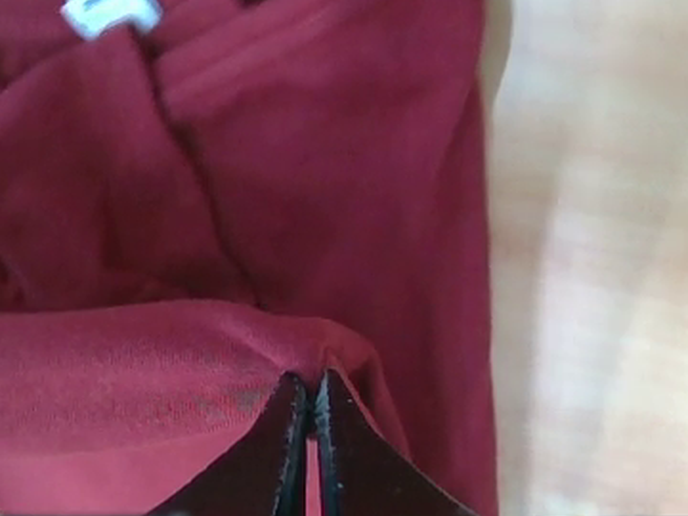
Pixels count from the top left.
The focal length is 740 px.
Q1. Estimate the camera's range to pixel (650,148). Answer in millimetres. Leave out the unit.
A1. 191

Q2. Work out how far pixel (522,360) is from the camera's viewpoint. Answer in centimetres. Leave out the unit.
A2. 22.8

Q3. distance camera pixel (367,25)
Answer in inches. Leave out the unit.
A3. 7.8

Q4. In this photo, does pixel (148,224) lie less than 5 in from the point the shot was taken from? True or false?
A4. False.

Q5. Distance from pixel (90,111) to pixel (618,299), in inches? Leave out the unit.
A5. 6.9

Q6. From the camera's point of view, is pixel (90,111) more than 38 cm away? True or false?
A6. False.

